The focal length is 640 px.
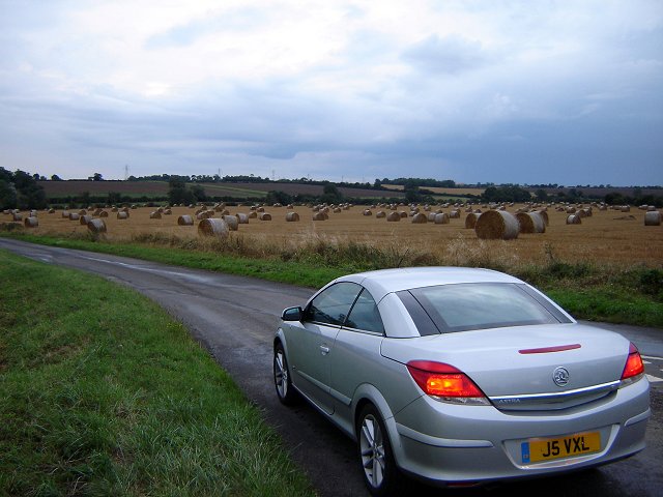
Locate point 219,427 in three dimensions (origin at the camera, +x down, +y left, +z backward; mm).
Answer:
(1473, 927, -5289)

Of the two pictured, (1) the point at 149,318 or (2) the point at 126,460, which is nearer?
(2) the point at 126,460

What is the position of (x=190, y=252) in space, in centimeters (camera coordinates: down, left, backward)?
(16, 611, -2770)

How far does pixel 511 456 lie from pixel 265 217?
180 feet

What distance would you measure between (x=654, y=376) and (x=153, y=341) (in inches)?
255

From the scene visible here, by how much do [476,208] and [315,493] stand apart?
7282cm

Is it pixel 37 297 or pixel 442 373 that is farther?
pixel 37 297

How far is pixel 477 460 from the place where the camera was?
385cm

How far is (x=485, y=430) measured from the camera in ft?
12.6

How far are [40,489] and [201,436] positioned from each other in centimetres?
121

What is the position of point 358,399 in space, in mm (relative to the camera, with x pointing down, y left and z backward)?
(1117, -203, -4754)

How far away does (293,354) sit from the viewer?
6617 millimetres

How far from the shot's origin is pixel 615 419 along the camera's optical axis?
13.6 ft

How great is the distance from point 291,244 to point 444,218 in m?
26.2

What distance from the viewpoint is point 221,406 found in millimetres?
6031

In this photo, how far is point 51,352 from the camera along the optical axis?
9523 millimetres

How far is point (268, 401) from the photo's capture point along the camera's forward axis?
7.11 metres

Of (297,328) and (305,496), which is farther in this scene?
(297,328)

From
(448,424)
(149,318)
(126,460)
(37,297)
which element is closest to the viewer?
(448,424)

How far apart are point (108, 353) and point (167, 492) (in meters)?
4.64

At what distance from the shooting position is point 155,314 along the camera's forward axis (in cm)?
1155

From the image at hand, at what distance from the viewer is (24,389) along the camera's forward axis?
6.56m

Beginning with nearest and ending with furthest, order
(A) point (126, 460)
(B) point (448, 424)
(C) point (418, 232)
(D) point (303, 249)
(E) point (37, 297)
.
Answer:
1. (B) point (448, 424)
2. (A) point (126, 460)
3. (E) point (37, 297)
4. (D) point (303, 249)
5. (C) point (418, 232)
